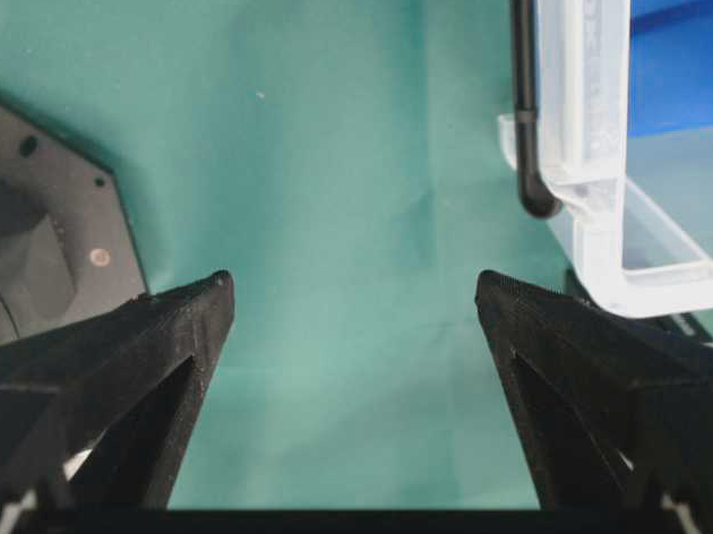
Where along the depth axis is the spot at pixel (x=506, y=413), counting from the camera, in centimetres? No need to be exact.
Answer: Roughly 50 centimetres.
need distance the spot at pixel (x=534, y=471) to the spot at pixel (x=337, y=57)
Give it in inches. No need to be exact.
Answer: I'd say 12 inches.
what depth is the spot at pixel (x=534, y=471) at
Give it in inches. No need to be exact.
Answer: Looks like 5 inches.
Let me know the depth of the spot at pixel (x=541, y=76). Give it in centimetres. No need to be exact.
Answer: Roughly 25 centimetres.
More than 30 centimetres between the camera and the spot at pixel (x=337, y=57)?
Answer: Yes.
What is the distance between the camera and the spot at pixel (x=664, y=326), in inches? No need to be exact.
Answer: I'd estimate 15 inches.
